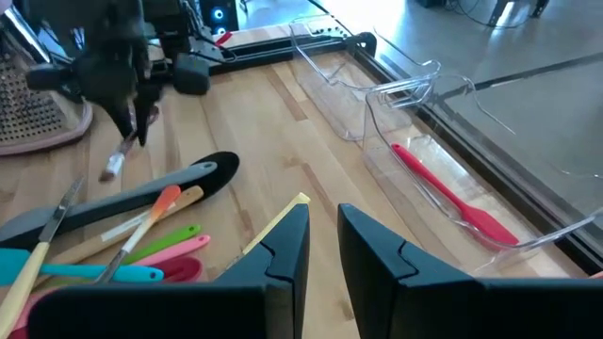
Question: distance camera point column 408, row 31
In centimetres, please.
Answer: 289 cm

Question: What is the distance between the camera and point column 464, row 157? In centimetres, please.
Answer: 48 cm

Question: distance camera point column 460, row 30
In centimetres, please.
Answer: 293 cm

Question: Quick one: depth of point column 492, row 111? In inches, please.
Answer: 81 in

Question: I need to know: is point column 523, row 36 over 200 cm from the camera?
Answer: yes

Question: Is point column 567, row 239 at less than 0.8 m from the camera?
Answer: yes

